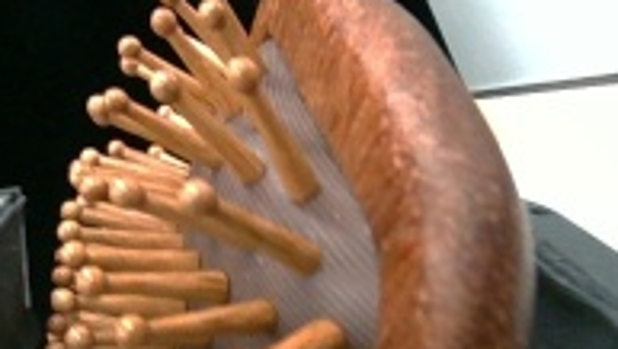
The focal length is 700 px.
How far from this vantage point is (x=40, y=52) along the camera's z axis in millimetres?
1271

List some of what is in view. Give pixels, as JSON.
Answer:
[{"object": "hairbrush", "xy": [398, 286]}]

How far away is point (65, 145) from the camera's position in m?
1.311

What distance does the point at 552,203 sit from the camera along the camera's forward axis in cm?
43.0

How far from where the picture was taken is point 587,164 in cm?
44.4

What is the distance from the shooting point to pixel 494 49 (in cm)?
175.9
